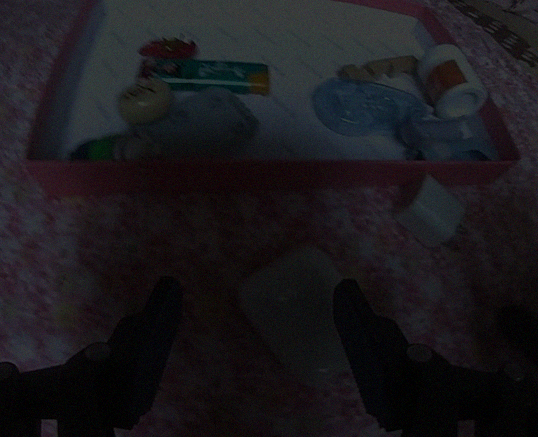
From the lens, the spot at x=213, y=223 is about 16 cm away.
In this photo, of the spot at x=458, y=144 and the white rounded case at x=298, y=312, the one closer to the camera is the white rounded case at x=298, y=312.
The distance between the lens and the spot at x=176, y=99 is 18 cm.
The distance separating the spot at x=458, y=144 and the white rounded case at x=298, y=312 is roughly 15 cm.
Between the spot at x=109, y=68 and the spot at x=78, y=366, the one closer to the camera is the spot at x=78, y=366.
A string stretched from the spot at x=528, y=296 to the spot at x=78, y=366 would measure 24 cm.
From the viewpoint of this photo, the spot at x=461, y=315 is 16 cm away.
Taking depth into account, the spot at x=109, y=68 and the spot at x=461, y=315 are 26 cm apart.
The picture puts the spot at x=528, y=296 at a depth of 17 cm.
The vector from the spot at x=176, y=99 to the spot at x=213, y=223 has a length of 8 cm.
